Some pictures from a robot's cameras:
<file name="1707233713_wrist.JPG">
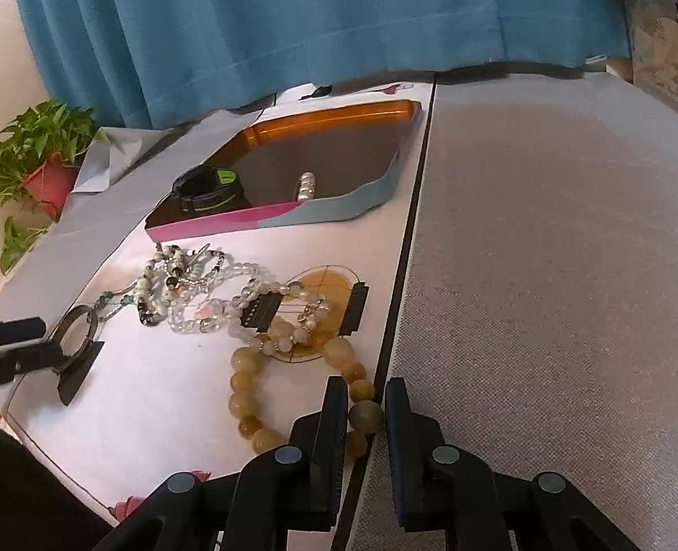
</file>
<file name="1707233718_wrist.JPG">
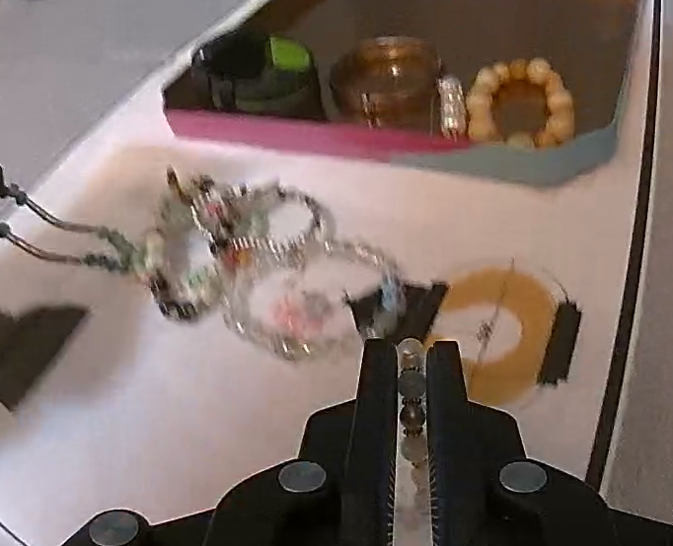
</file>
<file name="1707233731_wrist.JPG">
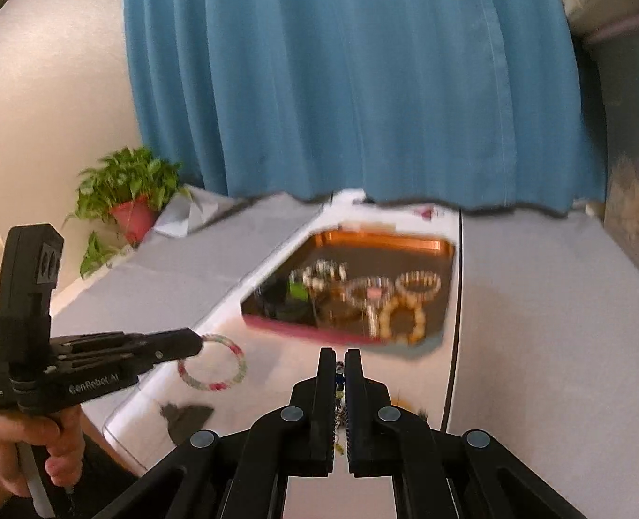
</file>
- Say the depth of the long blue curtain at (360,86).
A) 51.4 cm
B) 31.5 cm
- A)
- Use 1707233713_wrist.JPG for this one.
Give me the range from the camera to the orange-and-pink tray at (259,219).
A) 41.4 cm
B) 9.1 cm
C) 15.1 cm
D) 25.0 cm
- D)
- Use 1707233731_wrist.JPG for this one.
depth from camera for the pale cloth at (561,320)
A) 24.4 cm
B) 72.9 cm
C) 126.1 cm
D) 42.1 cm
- A)
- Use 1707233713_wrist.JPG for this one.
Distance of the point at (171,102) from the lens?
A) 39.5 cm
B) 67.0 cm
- B)
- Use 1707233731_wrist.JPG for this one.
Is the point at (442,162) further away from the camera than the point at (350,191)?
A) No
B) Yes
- A)
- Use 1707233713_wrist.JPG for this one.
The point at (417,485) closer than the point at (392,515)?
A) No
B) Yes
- B)
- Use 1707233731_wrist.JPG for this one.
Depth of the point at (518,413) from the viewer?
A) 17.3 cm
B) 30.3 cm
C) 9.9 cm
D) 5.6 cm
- A)
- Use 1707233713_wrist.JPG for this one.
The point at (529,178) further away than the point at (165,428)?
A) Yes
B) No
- A)
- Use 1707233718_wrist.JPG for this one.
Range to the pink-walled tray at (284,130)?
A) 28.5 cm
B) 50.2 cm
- A)
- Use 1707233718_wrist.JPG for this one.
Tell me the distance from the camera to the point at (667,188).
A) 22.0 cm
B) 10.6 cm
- A)
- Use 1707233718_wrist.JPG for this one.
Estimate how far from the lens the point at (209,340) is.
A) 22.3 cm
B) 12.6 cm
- A)
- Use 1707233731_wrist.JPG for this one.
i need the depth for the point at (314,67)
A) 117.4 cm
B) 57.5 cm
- B)
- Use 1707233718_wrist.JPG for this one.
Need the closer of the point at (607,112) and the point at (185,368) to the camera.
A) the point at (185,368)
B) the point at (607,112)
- A)
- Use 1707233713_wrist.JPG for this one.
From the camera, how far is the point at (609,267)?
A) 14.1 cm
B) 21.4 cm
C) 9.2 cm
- A)
